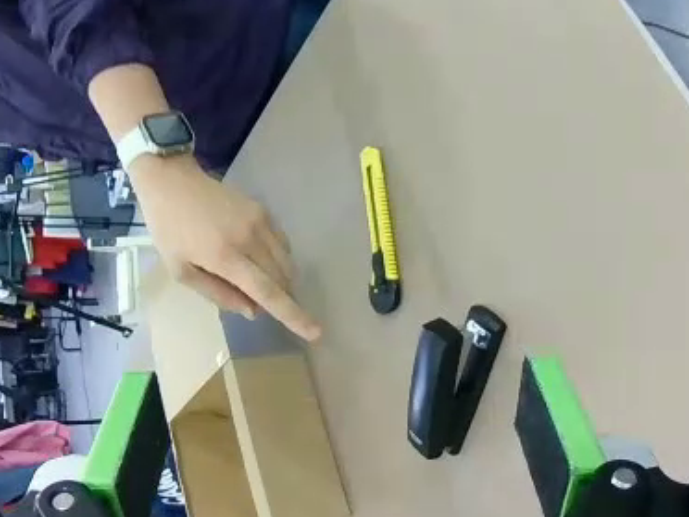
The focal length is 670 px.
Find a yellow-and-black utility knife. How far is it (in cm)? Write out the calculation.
Pixel: (386, 265)
Edge pixels: (376, 148), (385, 311)
Size in the image = √((385 − 376)² + (311 − 148)²) = 163 px
True size ≈ 14.2 cm
Distance from the camera = focal length × true size / size in the image = 670 × 14.2 / 163 = 58.4 cm
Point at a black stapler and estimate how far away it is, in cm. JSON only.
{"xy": [443, 403], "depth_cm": 46.5}
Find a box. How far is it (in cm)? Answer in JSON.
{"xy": [258, 469], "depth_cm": 59.8}
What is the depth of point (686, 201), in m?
0.34
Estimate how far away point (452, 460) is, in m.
0.50
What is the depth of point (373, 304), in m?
0.58
